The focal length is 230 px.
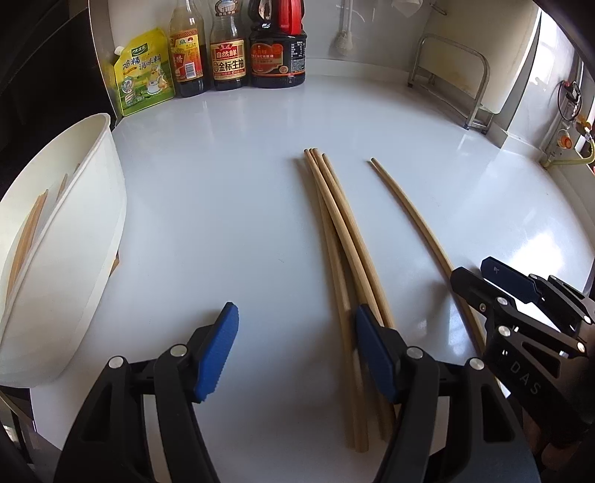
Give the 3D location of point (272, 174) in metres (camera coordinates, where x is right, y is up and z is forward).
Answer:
(-0.021, 0.065, 0.188)

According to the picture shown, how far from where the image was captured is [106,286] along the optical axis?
12.6cm

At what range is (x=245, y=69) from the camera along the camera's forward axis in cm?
30.3

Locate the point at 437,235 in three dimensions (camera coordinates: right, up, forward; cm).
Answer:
(11.4, 1.1, 16.0)

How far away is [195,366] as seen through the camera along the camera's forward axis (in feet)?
0.226

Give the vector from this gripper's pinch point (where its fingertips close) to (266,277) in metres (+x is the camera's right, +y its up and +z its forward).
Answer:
(-0.018, 0.018, 0.007)

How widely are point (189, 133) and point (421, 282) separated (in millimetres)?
291

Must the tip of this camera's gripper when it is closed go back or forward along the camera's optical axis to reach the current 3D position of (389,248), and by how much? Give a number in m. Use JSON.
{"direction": "forward", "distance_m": 0.021}

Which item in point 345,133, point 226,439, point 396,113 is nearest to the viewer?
point 226,439

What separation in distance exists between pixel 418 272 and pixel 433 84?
57.5 cm

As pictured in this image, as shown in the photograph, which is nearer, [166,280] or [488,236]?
[166,280]

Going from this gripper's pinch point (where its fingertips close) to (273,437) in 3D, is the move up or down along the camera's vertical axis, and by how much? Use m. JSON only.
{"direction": "down", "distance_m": 0.062}

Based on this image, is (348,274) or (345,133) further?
(345,133)

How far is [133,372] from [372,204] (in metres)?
0.187

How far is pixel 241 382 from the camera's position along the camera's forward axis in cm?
10.3

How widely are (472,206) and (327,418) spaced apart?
23.2 centimetres

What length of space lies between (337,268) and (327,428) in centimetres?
9.5

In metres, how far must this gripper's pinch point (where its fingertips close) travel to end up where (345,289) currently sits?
0.031

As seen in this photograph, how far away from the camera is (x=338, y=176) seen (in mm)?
190

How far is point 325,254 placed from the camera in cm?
14.7

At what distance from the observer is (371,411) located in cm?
9.4

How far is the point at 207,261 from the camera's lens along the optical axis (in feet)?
0.466

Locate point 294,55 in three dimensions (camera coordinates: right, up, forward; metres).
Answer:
(-0.004, 0.318, 0.272)

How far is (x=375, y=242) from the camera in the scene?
0.154 meters

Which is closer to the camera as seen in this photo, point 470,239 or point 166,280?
point 166,280

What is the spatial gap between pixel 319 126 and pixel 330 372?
24.8 centimetres

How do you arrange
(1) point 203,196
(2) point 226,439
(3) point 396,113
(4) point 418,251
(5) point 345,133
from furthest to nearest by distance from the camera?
1. (3) point 396,113
2. (5) point 345,133
3. (1) point 203,196
4. (4) point 418,251
5. (2) point 226,439
